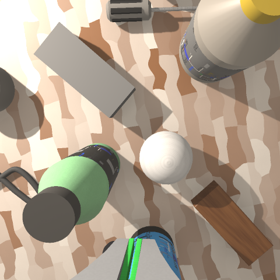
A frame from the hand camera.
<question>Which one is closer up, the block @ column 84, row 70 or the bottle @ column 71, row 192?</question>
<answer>the bottle</answer>
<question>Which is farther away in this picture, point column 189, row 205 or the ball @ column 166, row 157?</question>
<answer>point column 189, row 205</answer>
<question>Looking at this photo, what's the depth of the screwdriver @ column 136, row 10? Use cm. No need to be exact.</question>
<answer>25cm</answer>
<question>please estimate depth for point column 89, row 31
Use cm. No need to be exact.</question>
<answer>28cm</answer>
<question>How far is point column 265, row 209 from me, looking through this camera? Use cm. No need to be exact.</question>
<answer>29cm</answer>
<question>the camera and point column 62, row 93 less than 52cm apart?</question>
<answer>yes</answer>
